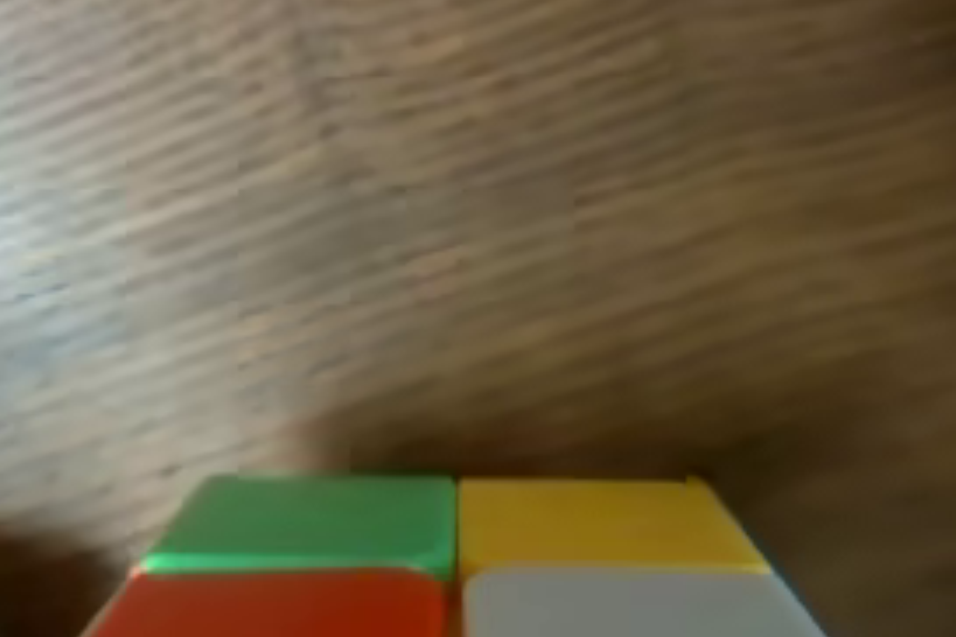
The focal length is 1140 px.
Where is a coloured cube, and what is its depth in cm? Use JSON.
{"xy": [537, 519], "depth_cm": 10.3}
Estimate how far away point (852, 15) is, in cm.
11.2
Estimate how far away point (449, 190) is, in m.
0.12
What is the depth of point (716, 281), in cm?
12.1
